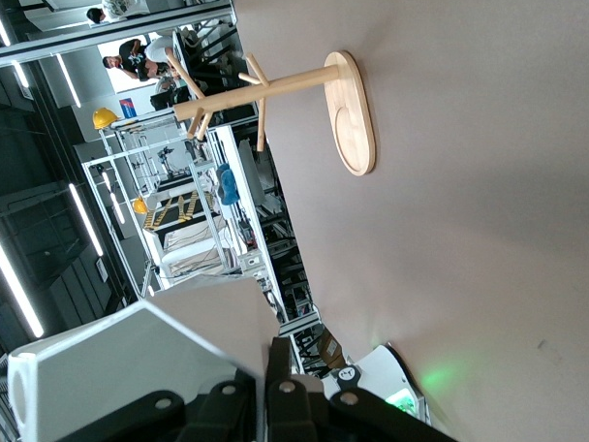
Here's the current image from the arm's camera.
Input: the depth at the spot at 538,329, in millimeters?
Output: 414 mm, roughly.
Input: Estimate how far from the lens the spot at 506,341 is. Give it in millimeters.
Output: Roughly 473 mm from the viewpoint.
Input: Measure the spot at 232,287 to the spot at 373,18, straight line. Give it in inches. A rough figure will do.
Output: The distance is about 19 in.
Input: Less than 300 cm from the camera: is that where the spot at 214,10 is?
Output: Yes.
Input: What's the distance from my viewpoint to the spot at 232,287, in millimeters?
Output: 179 mm.
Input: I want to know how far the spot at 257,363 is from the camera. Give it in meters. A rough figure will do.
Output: Approximately 0.13 m.
